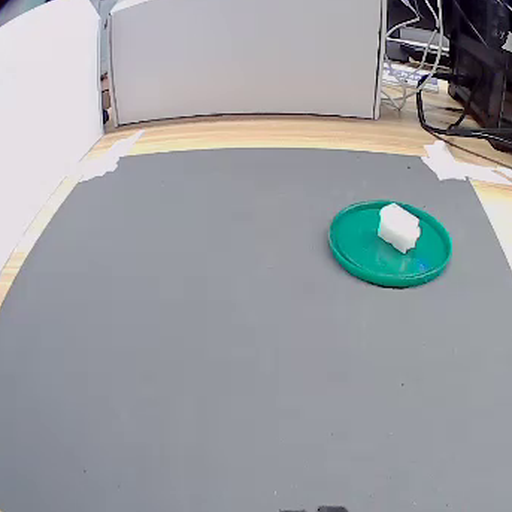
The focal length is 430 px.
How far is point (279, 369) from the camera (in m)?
0.219
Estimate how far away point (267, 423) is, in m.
0.196
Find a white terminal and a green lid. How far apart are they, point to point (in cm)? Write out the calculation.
White terminal: pixel (397, 227), depth ≈ 27.5 cm
Green lid: pixel (363, 253), depth ≈ 28.0 cm
Difference in the image plane ≈ 2.8 cm
Depth difference = 28.0 − 27.5 = 0.5 cm
Total distance = √(difference in the image plane² + depth difference²) = √(2.8² + 0.5²) = 2.8 cm
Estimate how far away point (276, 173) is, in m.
0.357
